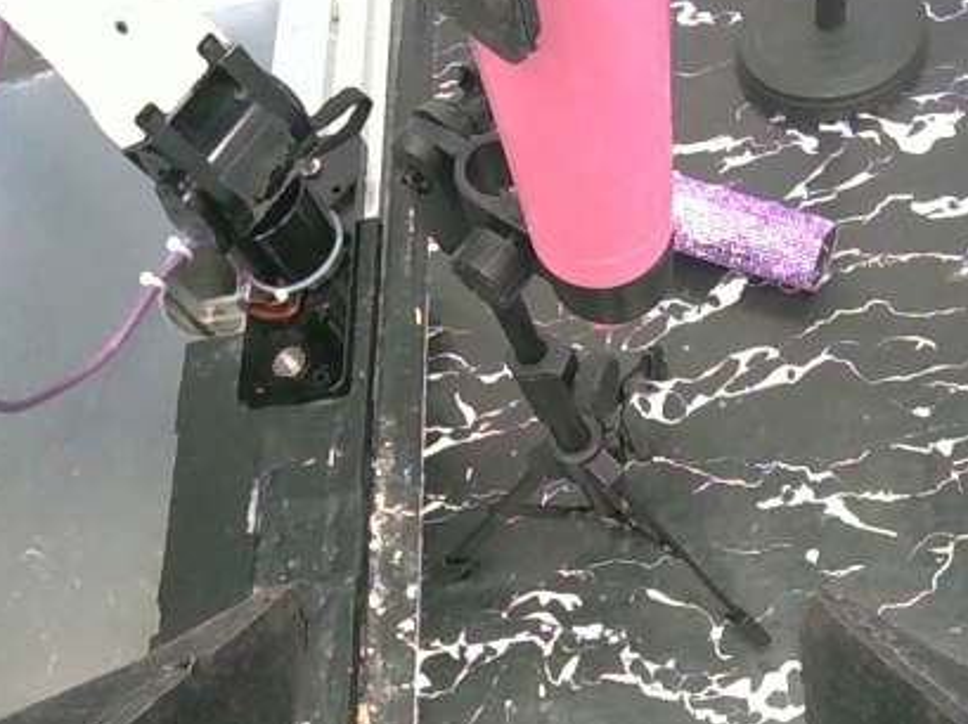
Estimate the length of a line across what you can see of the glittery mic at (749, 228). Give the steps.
True span ≈ 3.8 cm
Opposite edges: (736, 272), (758, 199)
Span in pixels = √((758 − 736)² + (272 − 199)²) = 76 px
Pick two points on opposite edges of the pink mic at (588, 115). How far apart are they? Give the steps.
True span ≈ 3.0 cm
Opposite edges: (496, 116), (671, 115)
Span in pixels = √((671 − 496)² + (116 − 115)²) = 175 px
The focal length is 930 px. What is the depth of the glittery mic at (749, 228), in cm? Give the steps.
Distance from the camera = focal length × true span ÷ span in pixels = 930 × 3.8 ÷ 76 = 46.5 cm
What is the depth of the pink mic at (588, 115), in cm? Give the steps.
Distance from the camera = focal length × true span ÷ span in pixels = 930 × 3.0 ÷ 175 = 15.9 cm
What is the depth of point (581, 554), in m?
0.463
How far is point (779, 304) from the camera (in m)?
0.491
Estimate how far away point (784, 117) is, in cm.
53.8
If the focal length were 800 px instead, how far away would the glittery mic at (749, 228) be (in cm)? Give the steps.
Distance from the camera = focal length × true span ÷ span in pixels = 800 × 3.8 ÷ 76 = 40.0 cm
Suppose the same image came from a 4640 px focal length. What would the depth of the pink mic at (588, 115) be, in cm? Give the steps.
Distance from the camera = focal length × true span ÷ span in pixels = 4640 × 3.0 ÷ 175 = 79.5 cm
